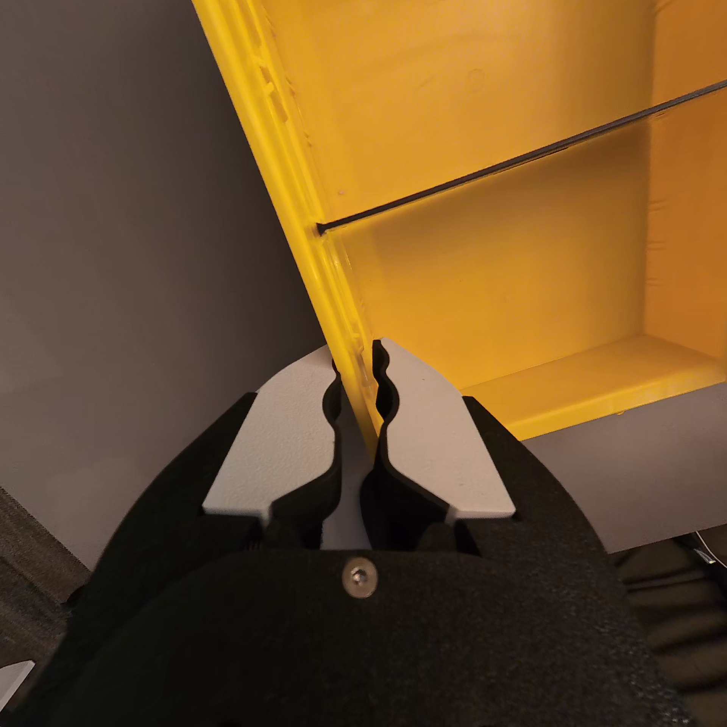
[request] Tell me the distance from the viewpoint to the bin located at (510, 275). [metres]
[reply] 0.196 m from the camera.
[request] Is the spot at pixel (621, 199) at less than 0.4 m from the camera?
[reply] yes
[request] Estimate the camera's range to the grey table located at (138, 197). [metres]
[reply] Somewhere near 0.170 m.
